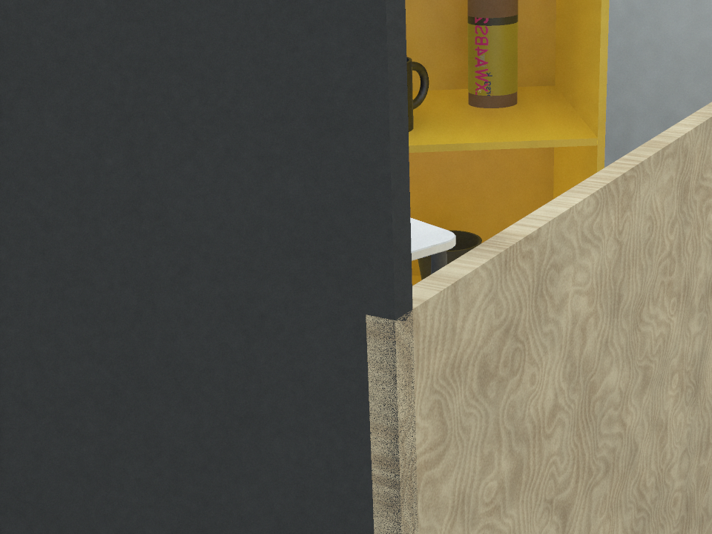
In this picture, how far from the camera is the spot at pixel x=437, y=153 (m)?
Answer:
1.62 m
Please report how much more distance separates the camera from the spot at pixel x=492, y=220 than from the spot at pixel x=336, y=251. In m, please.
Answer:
0.92 m
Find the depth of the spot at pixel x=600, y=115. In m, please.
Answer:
1.32 m
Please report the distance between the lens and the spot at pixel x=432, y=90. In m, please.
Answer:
1.60 m
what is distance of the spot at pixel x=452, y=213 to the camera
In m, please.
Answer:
1.65 m
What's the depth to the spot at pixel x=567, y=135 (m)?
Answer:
1.34 m
